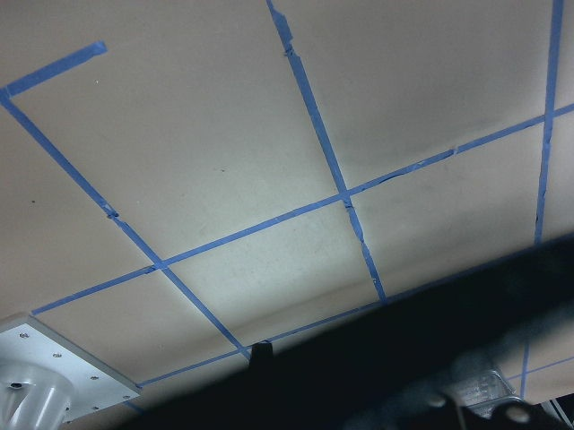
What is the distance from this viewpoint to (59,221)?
442mm

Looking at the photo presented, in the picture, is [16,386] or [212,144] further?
[16,386]

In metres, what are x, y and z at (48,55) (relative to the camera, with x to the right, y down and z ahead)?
(-0.192, -0.129, 0.332)

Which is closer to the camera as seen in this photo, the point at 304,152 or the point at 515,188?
the point at 304,152

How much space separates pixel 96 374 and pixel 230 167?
418 millimetres

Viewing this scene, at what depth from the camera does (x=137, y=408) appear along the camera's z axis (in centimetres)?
74.5

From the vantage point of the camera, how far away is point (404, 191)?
19.48 inches

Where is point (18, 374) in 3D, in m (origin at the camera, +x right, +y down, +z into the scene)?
(-0.378, 0.221, 0.577)

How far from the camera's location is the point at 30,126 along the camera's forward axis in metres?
0.37

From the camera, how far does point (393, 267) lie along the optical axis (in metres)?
0.59

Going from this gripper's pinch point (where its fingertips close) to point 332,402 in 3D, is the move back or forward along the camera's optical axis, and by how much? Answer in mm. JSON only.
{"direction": "back", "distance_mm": 34}

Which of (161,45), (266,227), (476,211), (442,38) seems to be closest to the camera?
(161,45)

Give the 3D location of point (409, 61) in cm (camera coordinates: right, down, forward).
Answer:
(11.1, -14.4, 38.5)

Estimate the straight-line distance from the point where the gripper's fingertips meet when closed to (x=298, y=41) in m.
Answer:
0.29

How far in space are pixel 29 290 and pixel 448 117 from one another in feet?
1.72

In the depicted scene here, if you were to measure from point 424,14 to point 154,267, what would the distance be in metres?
0.40

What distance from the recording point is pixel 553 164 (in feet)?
1.66

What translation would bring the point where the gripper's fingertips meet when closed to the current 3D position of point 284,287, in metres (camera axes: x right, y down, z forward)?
(-0.019, 0.041, 0.421)

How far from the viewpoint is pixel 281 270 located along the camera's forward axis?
55.6 centimetres

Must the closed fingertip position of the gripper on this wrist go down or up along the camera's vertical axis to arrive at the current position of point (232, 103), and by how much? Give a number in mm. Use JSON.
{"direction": "up", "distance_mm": 162}

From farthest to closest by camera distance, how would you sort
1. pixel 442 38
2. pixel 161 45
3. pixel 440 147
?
pixel 440 147 → pixel 442 38 → pixel 161 45

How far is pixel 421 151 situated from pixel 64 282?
17.59 inches

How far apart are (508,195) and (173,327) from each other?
0.49 m

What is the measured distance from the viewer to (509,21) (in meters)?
0.37

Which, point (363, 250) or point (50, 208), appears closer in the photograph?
point (50, 208)

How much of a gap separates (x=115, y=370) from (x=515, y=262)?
63.8 cm

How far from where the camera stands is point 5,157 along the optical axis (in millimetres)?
384
